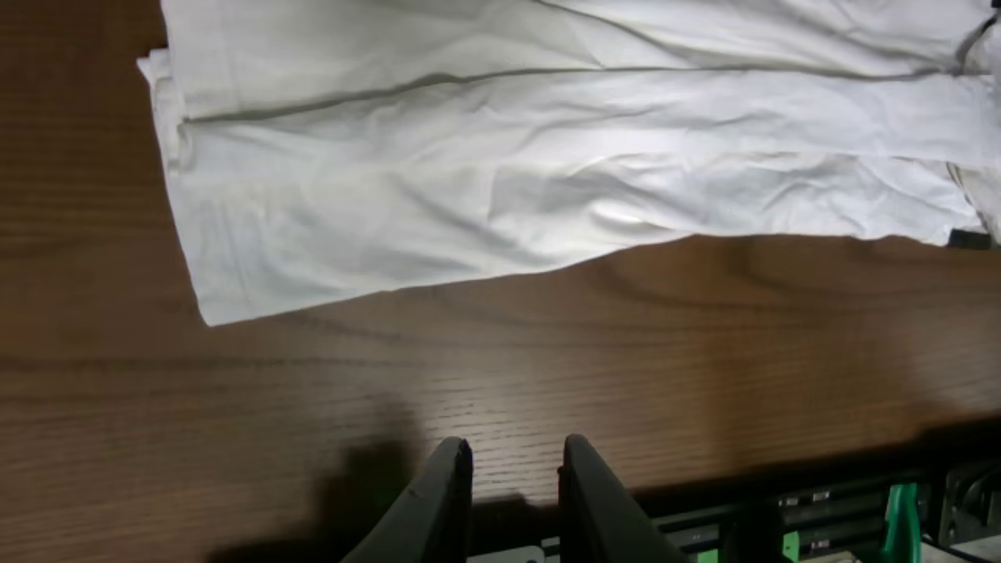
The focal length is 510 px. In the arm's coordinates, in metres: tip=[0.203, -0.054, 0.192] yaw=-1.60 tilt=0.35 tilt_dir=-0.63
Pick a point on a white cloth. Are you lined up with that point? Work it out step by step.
White cloth: pixel (516, 172)
Spot straight below the gripper: (431, 285)
Error right in the image ≈ 0.048 m
Error up in the image ≈ 0.062 m
Image right, in the arm's axes = (cos(yaw), sin(yaw)) = (cos(-1.60), sin(-1.60)) = (-0.029, -1.000)
Image up, in the arm's axes = (-sin(yaw), cos(yaw)) = (1.000, -0.029)
Move = error right × image right + error up × image up = 0.048 × (-0.029, -1.000) + 0.062 × (1.000, -0.029) = (0.061, -0.050) m
Target = tip + move = (0.203, -0.054) + (0.061, -0.050) = (0.264, -0.104) m
Length of the move = √(0.061² + (-0.050)²) = 0.079 m
Lined up (within 0.02 m)? 0.079 ≥ 0.02, so no
